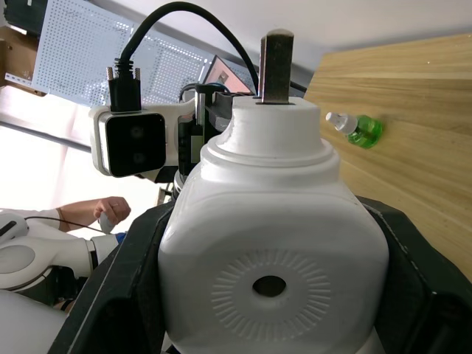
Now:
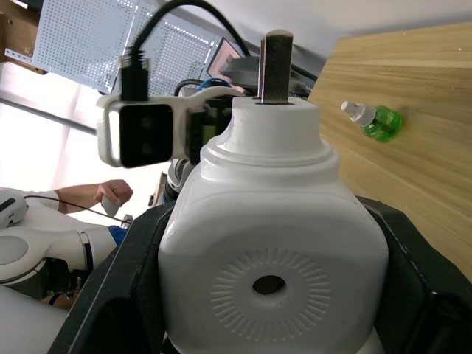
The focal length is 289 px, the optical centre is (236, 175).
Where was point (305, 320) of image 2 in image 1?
on the gripper
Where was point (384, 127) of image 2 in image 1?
[366, 134]
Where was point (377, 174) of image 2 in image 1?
[363, 178]
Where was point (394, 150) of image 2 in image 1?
[376, 155]
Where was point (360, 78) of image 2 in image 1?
[344, 90]
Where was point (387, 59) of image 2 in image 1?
[367, 72]
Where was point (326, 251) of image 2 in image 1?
on the gripper
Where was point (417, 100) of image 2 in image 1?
[395, 109]
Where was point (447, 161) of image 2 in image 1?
[422, 163]
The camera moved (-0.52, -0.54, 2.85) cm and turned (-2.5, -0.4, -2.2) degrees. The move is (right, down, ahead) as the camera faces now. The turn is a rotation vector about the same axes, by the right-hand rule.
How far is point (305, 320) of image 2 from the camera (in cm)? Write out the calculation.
Same point in image 1: it moves with the camera, so can't triangulate
Estimated depth ~ 7.3 cm
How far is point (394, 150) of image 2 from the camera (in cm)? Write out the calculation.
Same point in image 1: (376, 155)
Lens distortion: small
With the camera's turn undone = (376, 155) rotated by (2.5, 0.4, 2.2) degrees = (380, 148)
Disparity in x = 380 - 394 = -14 px
Pixels from centre = 380 - 236 = 144 px
Depth = (focal length * move right - pixels from centre * move ahead) / disparity = (289 * (-0.52) - 144 * 2.85) / (-14) = (-150.28 - 410.4) / (-14) = -560.68 / (-14) = 40.0 cm
